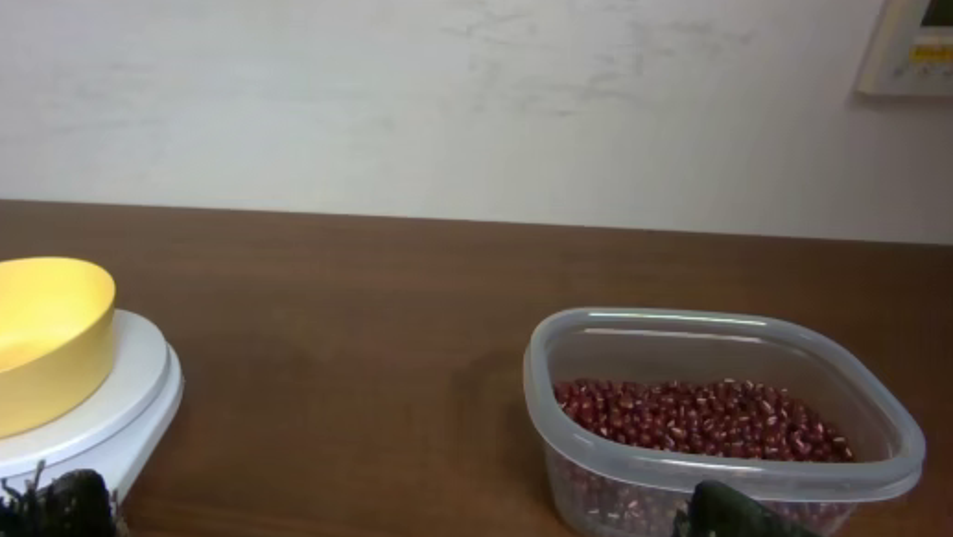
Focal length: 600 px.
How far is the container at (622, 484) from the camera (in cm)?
24.9
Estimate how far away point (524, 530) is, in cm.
29.3
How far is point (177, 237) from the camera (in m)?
0.591
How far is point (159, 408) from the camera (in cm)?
33.3
